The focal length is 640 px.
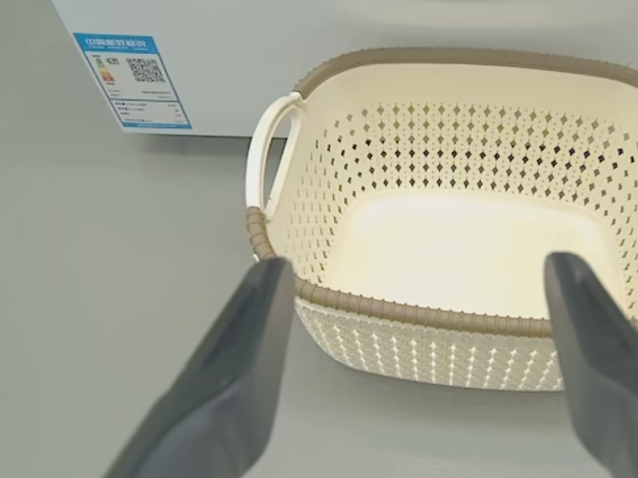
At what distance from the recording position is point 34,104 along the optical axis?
27.10 inches

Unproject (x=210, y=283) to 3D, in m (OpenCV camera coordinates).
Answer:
(-0.087, 0.036, 0.545)

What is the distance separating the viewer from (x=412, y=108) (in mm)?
500

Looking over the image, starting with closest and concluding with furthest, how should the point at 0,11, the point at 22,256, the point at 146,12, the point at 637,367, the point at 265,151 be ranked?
the point at 637,367 < the point at 265,151 < the point at 146,12 < the point at 22,256 < the point at 0,11

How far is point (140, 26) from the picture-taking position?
0.506m

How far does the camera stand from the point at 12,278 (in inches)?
22.40

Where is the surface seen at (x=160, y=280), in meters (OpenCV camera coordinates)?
(-0.128, 0.034, 0.552)

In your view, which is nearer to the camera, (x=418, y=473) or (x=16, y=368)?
(x=418, y=473)

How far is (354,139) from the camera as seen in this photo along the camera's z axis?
19.77 inches

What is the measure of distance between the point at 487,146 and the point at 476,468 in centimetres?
25.0

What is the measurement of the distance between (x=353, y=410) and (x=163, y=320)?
0.169 m

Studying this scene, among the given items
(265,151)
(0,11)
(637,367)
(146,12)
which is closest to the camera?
(637,367)

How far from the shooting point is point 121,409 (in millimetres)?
492

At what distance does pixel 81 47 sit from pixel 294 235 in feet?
0.832

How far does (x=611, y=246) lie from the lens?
50.3 centimetres

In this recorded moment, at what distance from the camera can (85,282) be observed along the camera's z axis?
0.558 m

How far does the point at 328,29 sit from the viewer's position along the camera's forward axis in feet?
1.565

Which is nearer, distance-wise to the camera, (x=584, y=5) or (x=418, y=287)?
(x=584, y=5)

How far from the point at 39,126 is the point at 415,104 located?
1.284 feet

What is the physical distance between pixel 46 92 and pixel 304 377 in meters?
0.428

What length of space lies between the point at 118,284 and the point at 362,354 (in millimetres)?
236

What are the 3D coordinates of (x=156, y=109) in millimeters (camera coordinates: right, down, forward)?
(-142, -115, 585)
